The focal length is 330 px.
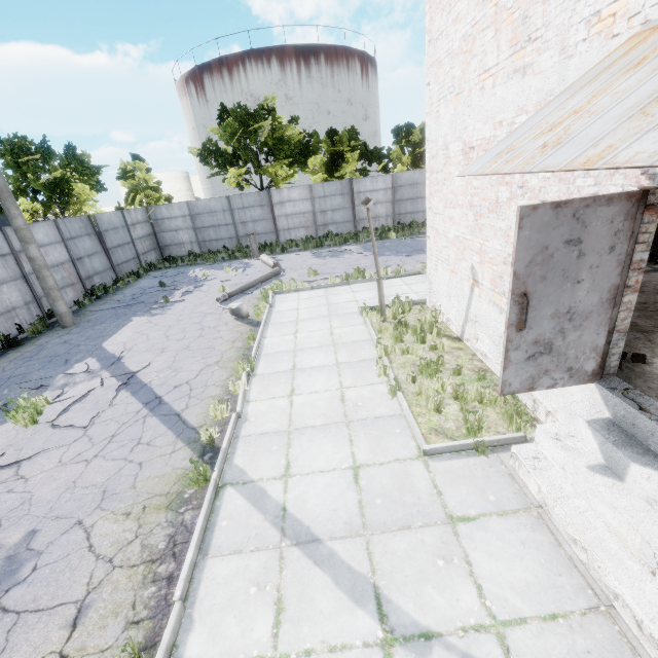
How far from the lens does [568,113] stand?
251cm

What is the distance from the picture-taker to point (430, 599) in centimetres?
320

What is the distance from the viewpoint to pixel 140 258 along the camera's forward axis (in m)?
21.3

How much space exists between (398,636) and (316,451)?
2.47 metres

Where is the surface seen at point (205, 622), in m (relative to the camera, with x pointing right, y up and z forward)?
(-1.23, -2.91, 3.26)

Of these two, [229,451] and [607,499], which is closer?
[607,499]

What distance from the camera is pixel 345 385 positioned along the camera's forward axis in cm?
670

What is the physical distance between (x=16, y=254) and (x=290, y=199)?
51.2ft

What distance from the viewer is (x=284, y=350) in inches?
334

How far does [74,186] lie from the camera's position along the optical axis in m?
20.4

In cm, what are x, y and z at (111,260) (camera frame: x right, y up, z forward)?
(-1214, 382, 1838)

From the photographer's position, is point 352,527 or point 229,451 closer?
point 352,527

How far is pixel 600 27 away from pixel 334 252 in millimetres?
16041

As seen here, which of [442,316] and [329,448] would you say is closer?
[329,448]

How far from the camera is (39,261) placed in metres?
11.4

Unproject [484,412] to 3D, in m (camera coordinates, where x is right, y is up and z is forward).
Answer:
(2.59, -1.39, 5.47)

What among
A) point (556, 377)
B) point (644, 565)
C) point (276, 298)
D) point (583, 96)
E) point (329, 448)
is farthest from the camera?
point (276, 298)

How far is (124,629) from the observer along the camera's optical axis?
329cm

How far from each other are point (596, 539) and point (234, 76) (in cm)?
9207

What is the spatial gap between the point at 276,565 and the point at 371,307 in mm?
7517

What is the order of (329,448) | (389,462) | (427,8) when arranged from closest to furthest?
(389,462) < (329,448) < (427,8)

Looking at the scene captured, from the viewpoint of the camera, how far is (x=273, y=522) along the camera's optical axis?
4141mm

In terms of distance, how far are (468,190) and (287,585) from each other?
6977 millimetres
